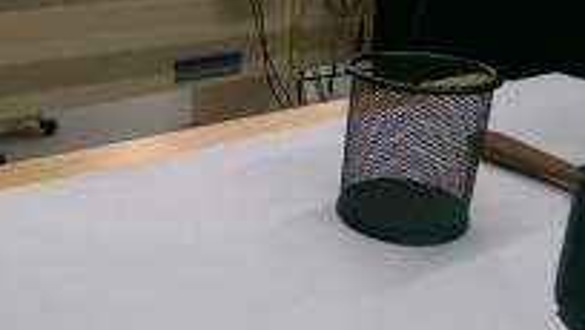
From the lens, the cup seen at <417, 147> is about 14.3 inches away.
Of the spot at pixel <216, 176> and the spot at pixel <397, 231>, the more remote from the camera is the spot at pixel <216, 176>.
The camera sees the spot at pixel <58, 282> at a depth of 12.6 inches.
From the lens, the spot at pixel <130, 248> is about 14.1 inches away.
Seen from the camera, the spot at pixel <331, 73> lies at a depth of 78.3 inches.
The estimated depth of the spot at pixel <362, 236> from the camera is 15.4 inches.
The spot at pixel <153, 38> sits 61.6 inches from the camera.
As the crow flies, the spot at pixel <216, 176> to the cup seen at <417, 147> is 6.3 inches.
